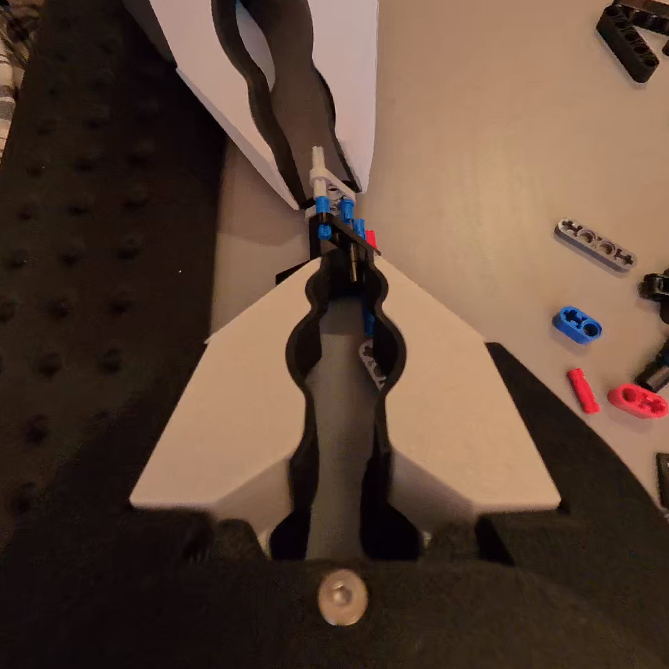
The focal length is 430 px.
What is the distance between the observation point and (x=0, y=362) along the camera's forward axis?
0.160 m

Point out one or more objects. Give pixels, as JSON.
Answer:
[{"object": "assembly", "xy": [334, 212]}]

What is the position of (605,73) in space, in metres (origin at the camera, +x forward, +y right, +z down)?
(0.179, 0.122, -0.118)

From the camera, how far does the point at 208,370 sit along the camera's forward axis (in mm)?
88

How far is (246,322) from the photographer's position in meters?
0.101

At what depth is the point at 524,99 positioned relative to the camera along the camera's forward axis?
18.1 cm

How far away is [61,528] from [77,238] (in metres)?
0.139

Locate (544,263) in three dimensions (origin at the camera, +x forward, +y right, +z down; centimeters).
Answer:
(16.2, 8.2, -2.9)

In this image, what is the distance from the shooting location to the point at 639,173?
0.166 meters

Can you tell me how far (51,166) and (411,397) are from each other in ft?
0.609

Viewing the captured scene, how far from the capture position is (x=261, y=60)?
173 millimetres

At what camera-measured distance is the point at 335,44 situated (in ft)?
0.425

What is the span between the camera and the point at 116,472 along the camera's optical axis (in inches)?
2.76

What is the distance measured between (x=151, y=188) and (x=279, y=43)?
107 millimetres
